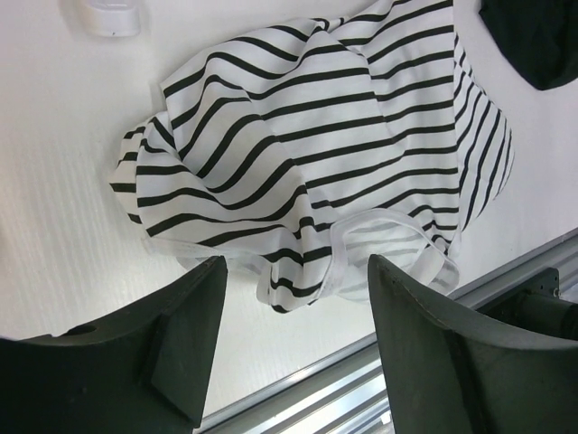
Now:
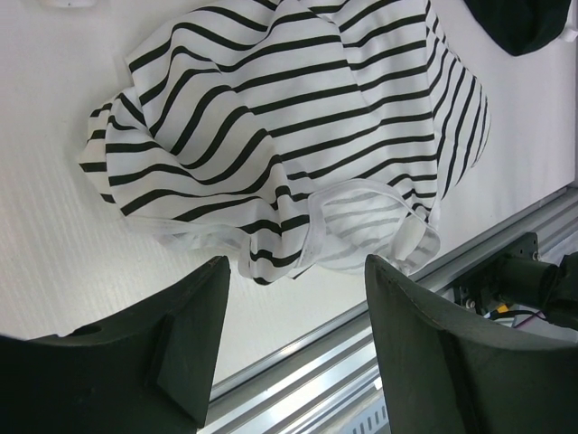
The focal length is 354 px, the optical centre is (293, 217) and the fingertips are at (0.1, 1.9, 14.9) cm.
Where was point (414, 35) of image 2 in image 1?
[441, 70]
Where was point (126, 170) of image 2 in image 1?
[155, 192]
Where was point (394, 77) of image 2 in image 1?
[419, 109]
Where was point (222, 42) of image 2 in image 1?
[254, 71]
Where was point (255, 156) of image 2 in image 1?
[280, 185]
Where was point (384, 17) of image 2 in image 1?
[412, 52]
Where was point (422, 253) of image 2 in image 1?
[439, 285]
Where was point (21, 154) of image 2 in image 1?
[56, 171]
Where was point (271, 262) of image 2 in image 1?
[291, 291]
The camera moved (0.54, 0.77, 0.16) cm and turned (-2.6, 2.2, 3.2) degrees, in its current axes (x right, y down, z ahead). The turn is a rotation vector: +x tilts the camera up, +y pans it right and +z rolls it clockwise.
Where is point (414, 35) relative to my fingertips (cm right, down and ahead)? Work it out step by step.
Match in image 1: (441, 70)
Lens distortion: small, but the point shifts too little to triangulate reliably
Depth by eye: about 27.7 cm
Right of the camera: about 9.5 cm
Down from the camera: about -14.4 cm
Offset = (right, down, depth) - fingertips = (9.5, -14.4, 27.7) - (0.1, 1.9, 14.9) = (9.4, -16.3, 12.8) cm
If I closed now, would that point be between the fingertips? no
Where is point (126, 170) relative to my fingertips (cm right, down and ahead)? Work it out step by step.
Match in image 1: (155, 192)
Lens distortion: small
With the camera's turn undone = (155, 192) rotated by (2.6, -2.2, -3.2) degrees = (137, 184)
Disparity in y = 184 - 170 = 14 px
Pixels from centre = 184 - 217 = -33 px
Depth = (focal length * move down - pixels from centre * move ahead) / disparity = (354 * 0.77 - (-33) * 0.16) / 14 = (272.58 - (-5.28)) / 14 = 277.86 / 14 = 19.8 cm
Right of the camera = (x - centre x) * depth / focal length = (126 - 293) * 19.8 / 354 = -9.3 cm
Down from the camera = (y - centre y) * depth / focal length = (170 - 217) * 19.8 / 354 = -2.6 cm
Offset = (right, down, depth) - fingertips = (-9.3, -2.6, 19.8) - (0.1, 1.9, 14.9) = (-9.4, -4.5, 4.9) cm
If I closed now, would that point be between the fingertips? no
